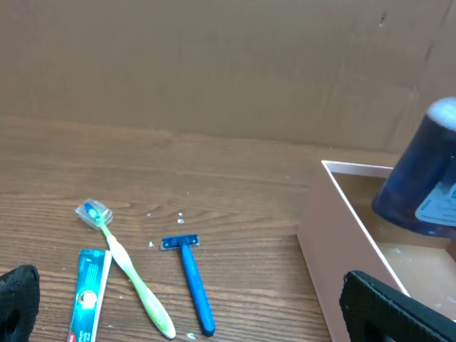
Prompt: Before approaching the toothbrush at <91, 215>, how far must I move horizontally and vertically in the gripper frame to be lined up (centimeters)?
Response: Left by 11.4 cm; down by 12.3 cm.

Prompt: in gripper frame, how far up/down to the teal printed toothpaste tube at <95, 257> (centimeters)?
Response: Down by 13.7 cm.

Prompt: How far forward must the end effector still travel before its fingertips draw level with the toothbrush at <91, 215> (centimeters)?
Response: 21.8 cm.

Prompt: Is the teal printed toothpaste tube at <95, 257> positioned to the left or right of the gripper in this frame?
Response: Left.

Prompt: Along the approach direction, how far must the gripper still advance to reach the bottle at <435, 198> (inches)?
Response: 4.9 in.

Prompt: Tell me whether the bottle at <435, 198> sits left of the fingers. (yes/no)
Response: No.

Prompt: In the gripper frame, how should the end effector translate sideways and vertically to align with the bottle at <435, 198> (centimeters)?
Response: Right by 18.0 cm; down by 4.4 cm.

